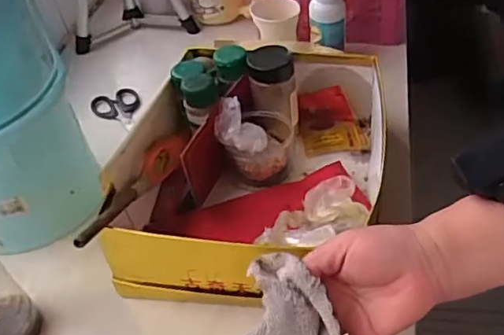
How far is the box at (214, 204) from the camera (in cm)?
60.6
